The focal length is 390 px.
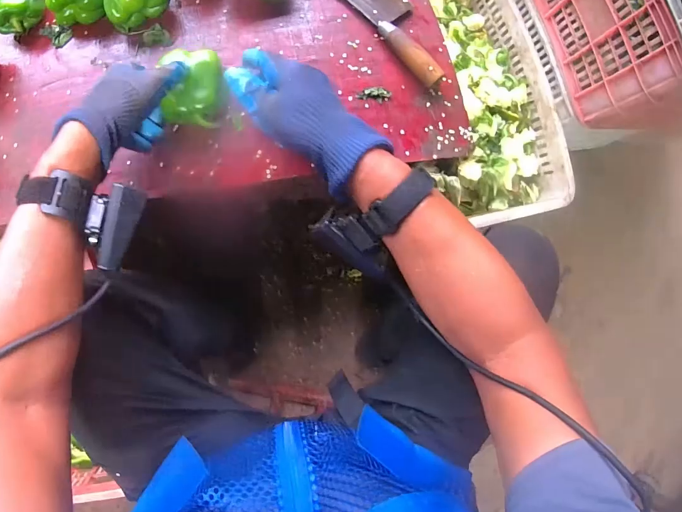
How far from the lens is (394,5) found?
436 mm

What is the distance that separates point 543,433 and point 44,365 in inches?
13.28

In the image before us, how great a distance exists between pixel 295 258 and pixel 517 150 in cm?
47.7

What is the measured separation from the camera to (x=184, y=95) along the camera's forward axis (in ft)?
1.12

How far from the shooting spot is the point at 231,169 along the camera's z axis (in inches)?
15.96

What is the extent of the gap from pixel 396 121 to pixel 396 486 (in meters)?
0.38

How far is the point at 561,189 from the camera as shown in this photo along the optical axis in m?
0.58

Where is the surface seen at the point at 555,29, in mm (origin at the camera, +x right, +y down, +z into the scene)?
(435, -388, 551)

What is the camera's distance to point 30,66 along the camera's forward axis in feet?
1.12

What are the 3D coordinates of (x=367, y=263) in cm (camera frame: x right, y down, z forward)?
(2.3, 0.7, 34.0)

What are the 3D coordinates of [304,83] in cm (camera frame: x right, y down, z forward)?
(-2.6, -14.8, 31.0)

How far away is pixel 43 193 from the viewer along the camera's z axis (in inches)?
8.09

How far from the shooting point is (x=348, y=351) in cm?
80.6

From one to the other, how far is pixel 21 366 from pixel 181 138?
1.004ft

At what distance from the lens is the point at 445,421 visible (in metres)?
0.38

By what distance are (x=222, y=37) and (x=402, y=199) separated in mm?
302

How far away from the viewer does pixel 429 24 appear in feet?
1.49
